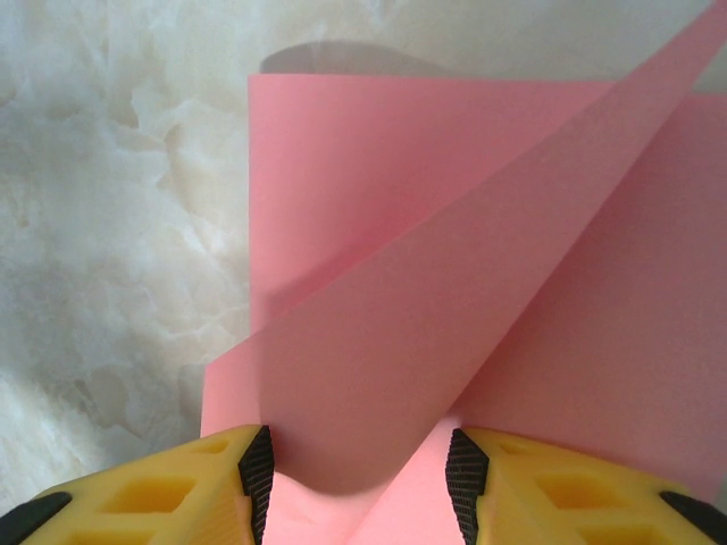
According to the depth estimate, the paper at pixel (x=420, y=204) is 8.1 centimetres from the camera.
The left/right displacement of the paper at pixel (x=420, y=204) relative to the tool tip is 1.0 centimetres right.
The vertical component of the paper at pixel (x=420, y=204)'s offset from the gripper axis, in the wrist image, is 4.9 centimetres up.
